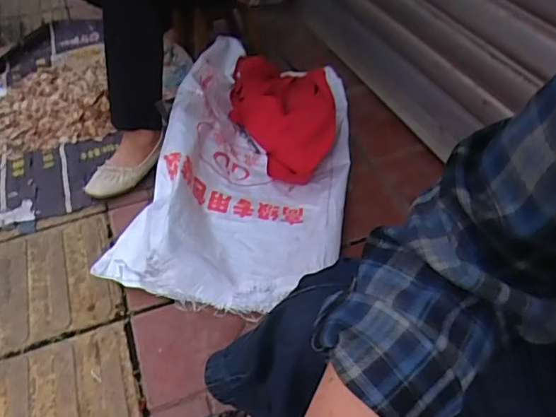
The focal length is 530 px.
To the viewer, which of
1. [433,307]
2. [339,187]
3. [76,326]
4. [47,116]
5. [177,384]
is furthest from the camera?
[47,116]

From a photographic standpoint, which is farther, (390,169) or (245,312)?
(390,169)

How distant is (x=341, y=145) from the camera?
1325 millimetres

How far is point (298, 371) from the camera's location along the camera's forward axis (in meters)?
0.412

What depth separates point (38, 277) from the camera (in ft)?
3.485

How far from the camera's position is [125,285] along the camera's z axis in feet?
3.264

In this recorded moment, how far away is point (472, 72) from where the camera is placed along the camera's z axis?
41.11 inches

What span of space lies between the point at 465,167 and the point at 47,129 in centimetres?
133.1

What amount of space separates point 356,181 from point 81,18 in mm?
1200

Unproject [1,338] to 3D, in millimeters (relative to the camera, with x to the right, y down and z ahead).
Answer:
(-498, 235, 951)

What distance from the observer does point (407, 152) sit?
128.0 centimetres

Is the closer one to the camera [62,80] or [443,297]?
[443,297]

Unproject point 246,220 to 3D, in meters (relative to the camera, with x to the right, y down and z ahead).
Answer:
(-0.066, 0.024, 1.107)

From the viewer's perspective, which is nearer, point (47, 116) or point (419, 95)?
point (419, 95)

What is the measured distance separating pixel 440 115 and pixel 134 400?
88.5 cm

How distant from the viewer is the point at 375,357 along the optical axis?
0.303 m

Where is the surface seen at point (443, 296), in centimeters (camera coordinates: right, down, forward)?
(10.2, 5.4, 32.6)

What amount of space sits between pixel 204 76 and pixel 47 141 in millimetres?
447

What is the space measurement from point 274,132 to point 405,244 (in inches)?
38.63

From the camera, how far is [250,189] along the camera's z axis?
3.934 ft

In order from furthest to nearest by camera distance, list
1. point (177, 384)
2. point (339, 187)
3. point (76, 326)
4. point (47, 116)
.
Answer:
point (47, 116) > point (339, 187) > point (76, 326) > point (177, 384)

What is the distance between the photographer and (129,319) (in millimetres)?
968

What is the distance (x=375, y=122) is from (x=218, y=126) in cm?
40.4
